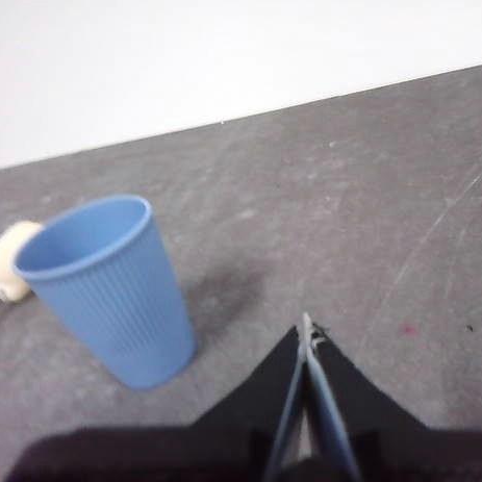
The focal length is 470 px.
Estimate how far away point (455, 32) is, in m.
0.644
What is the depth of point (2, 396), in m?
0.341
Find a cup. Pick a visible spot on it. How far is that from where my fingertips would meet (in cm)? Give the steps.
Where the fingertips would meet: at (305, 337), depth ≈ 13.4 cm
Cup: at (106, 290), depth ≈ 25.8 cm
Ahead = object depth - fingertip depth = 25.8 - 13.4 = 12.4 cm
Right of the fingertips ≈ -10.9 cm
Down from the fingertips ≈ -0.2 cm
Distance = √(ahead² + right² + down²) = √(12.4² + (-10.9)² + (-0.2)²) = 16.5 cm
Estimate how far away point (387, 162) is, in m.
0.493
